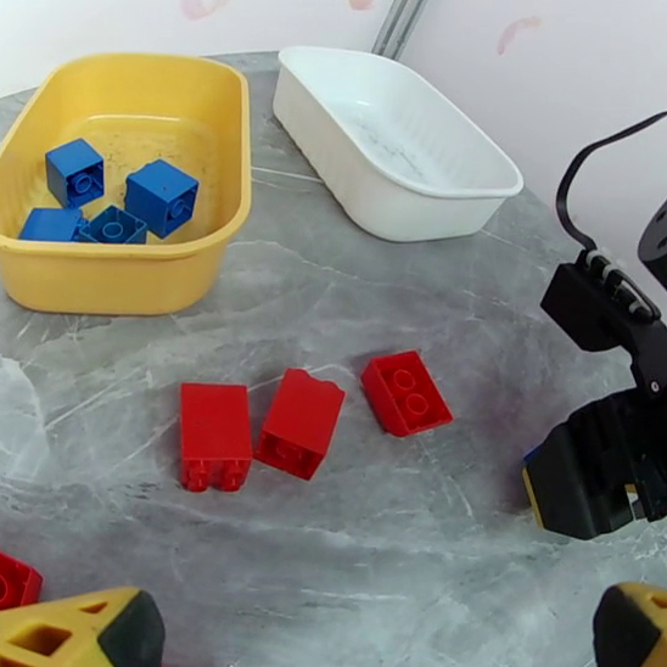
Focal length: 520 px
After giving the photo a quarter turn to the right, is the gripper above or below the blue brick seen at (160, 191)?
below
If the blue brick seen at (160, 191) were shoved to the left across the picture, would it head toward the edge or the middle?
the edge
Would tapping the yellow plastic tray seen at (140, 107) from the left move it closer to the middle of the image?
yes
